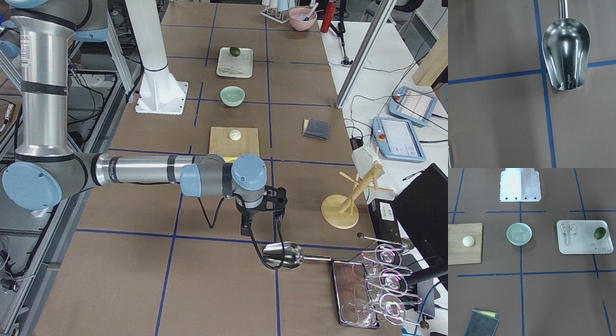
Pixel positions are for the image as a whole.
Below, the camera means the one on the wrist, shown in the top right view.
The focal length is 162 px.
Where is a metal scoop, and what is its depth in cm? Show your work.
Location: (567, 52)
Edge pixels: (541, 45), (589, 45)
Apparent span = 589 − 541 = 48 px
Actual span ≈ 9.5 cm
Distance from the camera = focal length × actual span ÷ apparent span = 162 × 9.5 ÷ 48 = 32.1 cm
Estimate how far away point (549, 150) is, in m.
0.361
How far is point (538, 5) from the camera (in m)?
0.380
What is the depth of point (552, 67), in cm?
34.2
